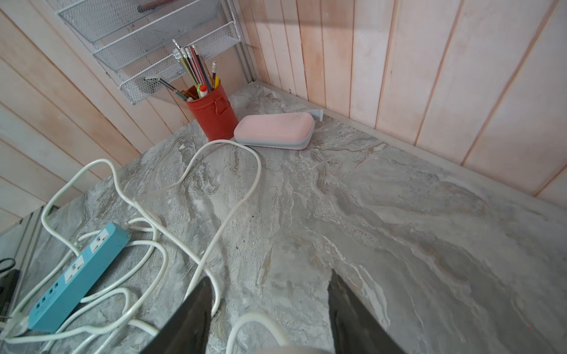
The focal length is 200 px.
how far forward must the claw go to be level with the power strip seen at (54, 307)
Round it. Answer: 12 cm in the pointing direction.
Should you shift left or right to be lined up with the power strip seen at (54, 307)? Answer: That's left.
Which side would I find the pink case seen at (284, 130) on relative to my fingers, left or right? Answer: Pretty sure it's right.
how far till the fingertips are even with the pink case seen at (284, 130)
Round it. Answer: Roughly 32 cm ahead of the tips.
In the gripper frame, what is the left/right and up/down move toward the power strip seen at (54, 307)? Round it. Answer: It's 33 cm left and 22 cm down in the gripper's frame.
